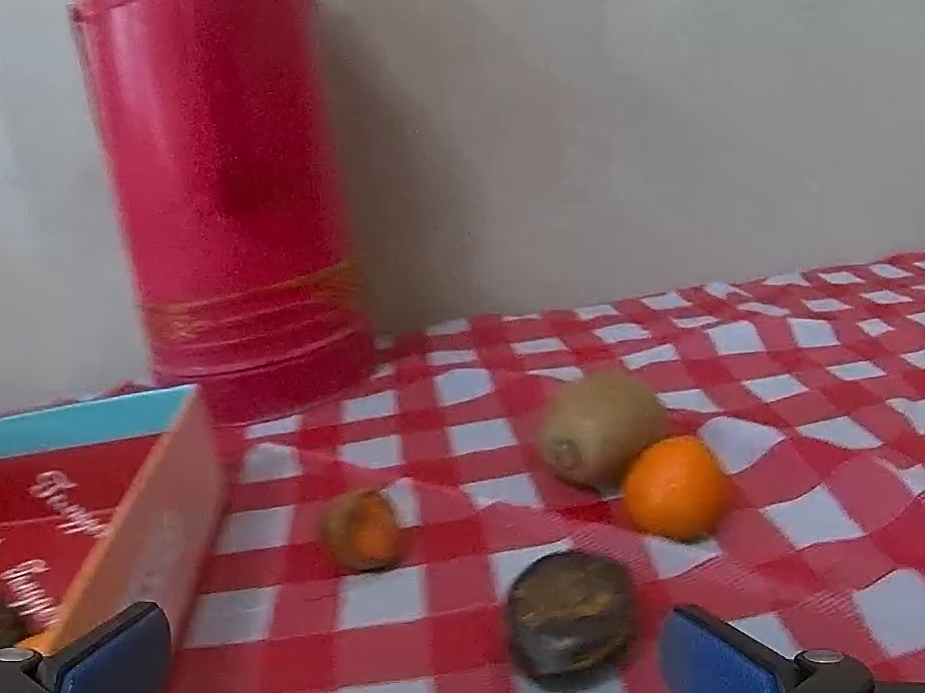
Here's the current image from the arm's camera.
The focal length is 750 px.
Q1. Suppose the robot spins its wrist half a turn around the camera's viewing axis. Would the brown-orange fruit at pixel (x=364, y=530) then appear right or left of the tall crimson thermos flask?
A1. left

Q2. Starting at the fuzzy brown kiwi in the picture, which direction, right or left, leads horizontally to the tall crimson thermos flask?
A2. left

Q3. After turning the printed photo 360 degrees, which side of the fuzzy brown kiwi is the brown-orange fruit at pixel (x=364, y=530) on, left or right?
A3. left

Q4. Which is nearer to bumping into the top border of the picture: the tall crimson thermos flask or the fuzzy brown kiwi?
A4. the tall crimson thermos flask

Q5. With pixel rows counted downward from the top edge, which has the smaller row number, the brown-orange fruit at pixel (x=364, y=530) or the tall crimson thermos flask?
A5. the tall crimson thermos flask

